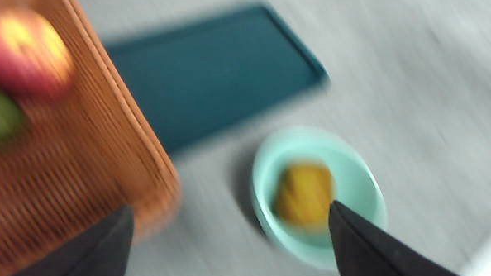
- Do I correct left or right to get aligned with the bowl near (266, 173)?
= right
- Q: lateral offset of the golden oval fruit from the end effector's fingertips. [centimeters] A rough figure will do. Digits only. Count right as positive.
= 6
- How far must the end effector move forward until its tips are level with the bowl? [centimeters] A rough figure will do. Digits only.
= 21
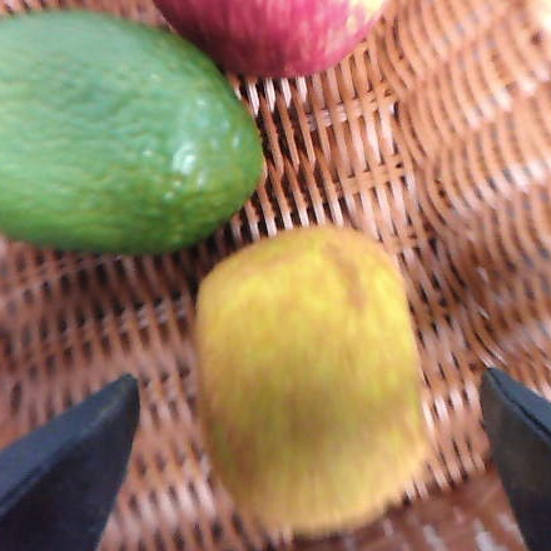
- Do I correct left or right to get aligned with the red-yellow apple?
= left
- Q: lateral offset of the green fruit from the end effector's fingertips. [centimeters] A rough figure will do. Digits only. Use signs: + is right.
= -5
- How far must the end effector move forward until its tips are level with the green fruit? [centimeters] A rough figure will do. Digits only.
= 2
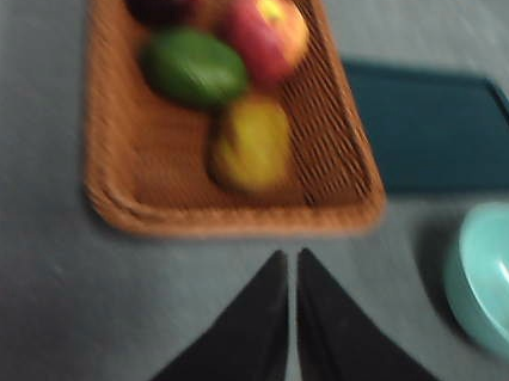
- Do I correct left or right to get aligned with the golden oval fruit?
= left
- How far must the end effector move forward until its tips are level with the golden oval fruit? [centimeters] A rough figure will do. Digits only.
= 24
